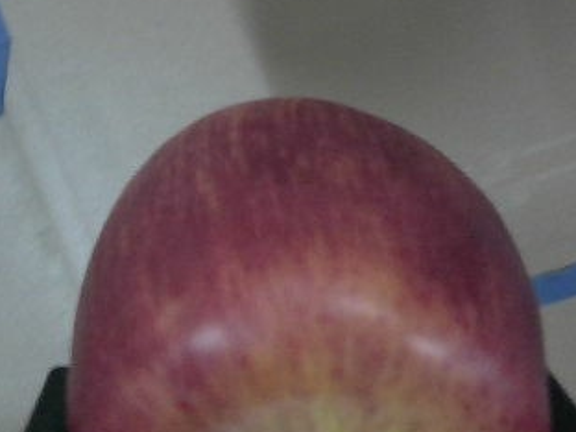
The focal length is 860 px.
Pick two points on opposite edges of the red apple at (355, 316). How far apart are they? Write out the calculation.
Actual size ≈ 7.4 cm
Endpoints: (76, 316), (538, 316)
Size in the image = 538 − 76 = 462 px
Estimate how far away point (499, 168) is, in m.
0.234
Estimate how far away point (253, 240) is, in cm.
12.8
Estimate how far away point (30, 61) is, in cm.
23.4
